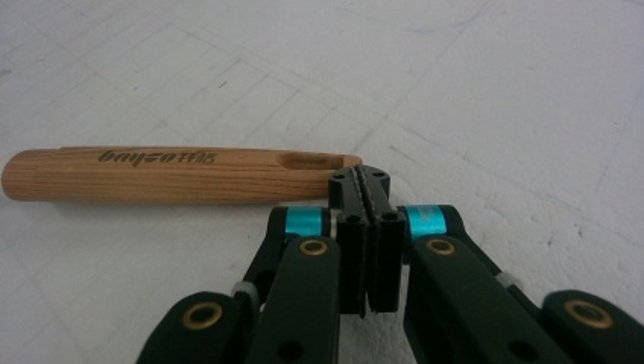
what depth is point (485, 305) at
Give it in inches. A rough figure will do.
About 2 inches
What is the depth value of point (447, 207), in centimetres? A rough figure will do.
About 8 centimetres
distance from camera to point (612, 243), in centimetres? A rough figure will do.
About 10 centimetres
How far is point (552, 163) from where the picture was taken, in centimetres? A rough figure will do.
About 12 centimetres
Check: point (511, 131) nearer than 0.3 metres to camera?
Yes
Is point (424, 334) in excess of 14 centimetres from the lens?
No
